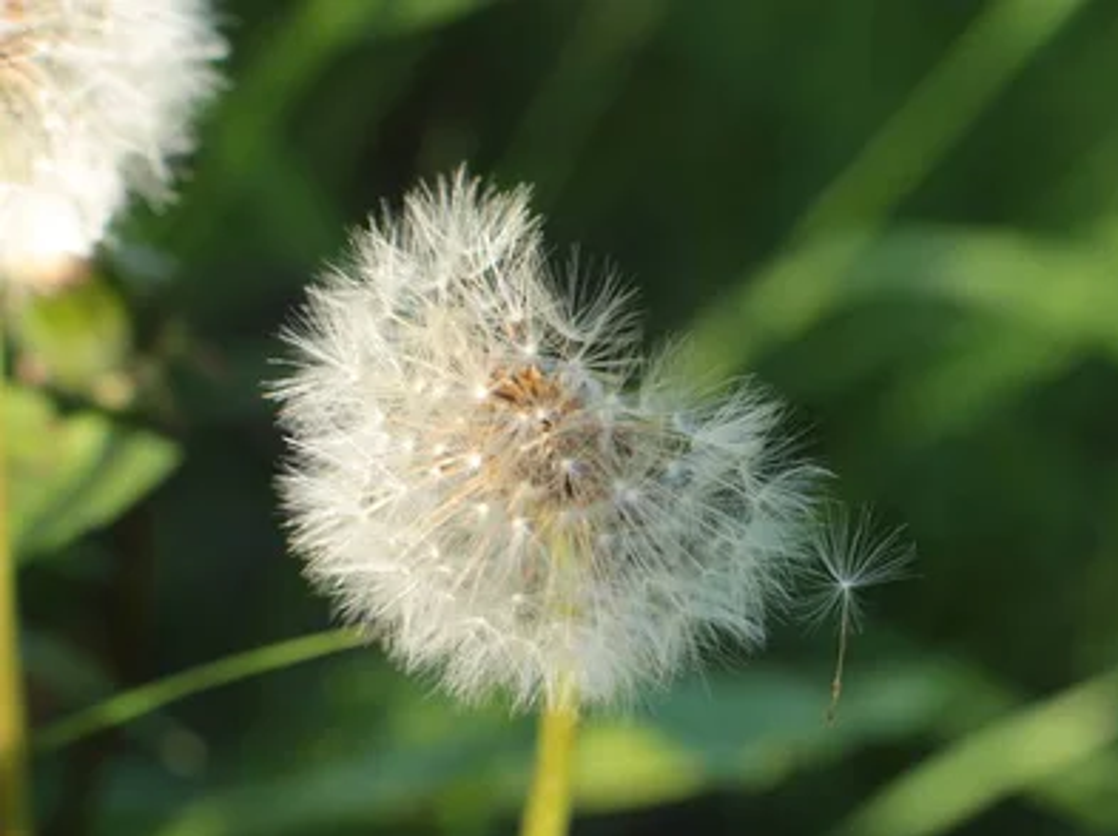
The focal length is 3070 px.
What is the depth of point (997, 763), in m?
0.377
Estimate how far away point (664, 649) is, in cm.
21.7
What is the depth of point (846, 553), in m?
0.233
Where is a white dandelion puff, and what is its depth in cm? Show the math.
Pixel: (524, 464)
Endpoints: (314, 294), (758, 641)
Size in pixels = sqrt((758 - 314)^2 + (641 - 294)^2) = 564 px
Actual size: about 4.0 cm
Depth = focal length * actual size / size in pixels = 3070 * 4.0 / 564 = 21.8 cm
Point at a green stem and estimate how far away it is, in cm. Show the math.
Pixel: (192, 683)
Endpoints: (35, 737), (357, 629)
Size in pixels = sqrt((357 - 35)^2 + (737 - 629)^2) = 340 px
Actual size: about 2.8 cm
Depth = focal length * actual size / size in pixels = 3070 * 2.8 / 340 = 25.3 cm
